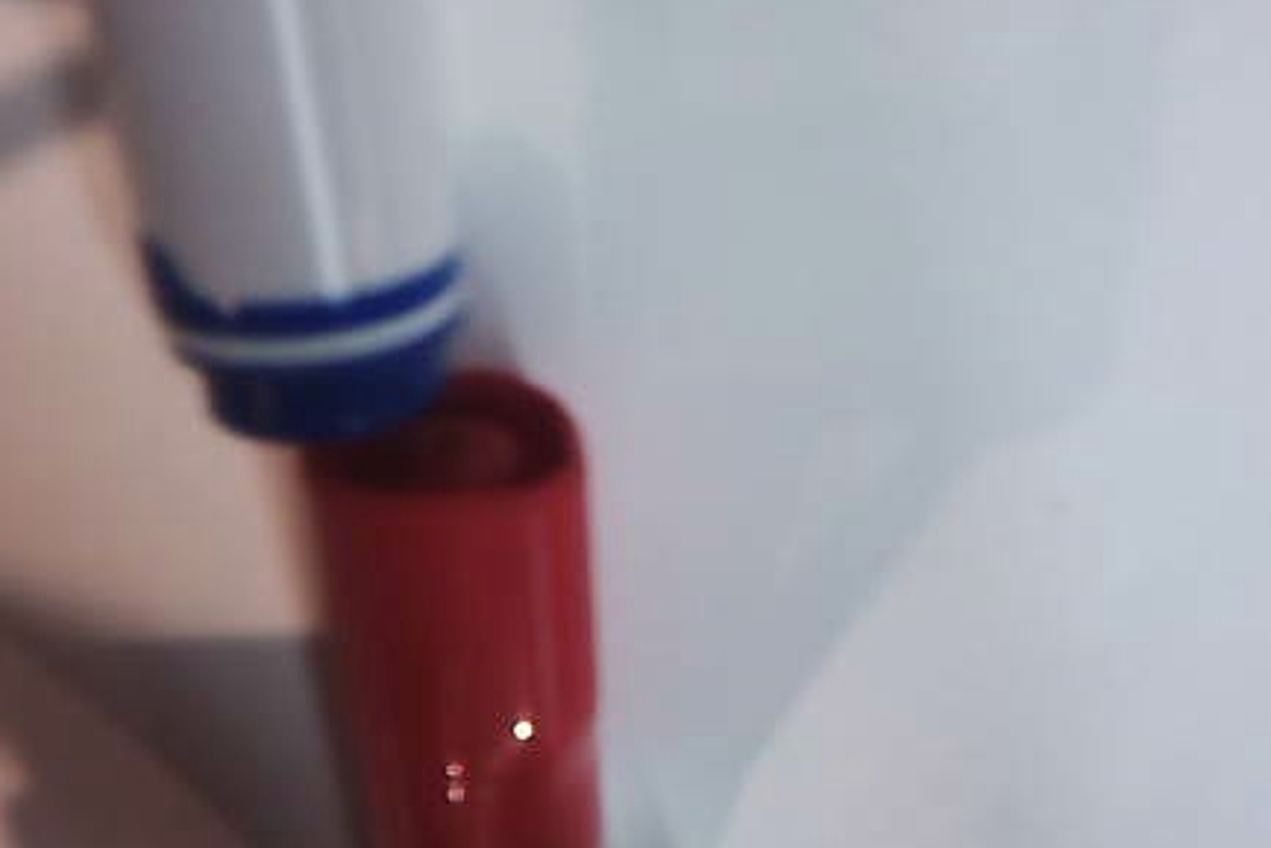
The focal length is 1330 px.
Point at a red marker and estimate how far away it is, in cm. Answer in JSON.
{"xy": [453, 517], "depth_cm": 7.2}
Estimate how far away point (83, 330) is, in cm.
7.9
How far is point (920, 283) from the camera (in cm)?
8.0
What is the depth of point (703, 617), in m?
0.092
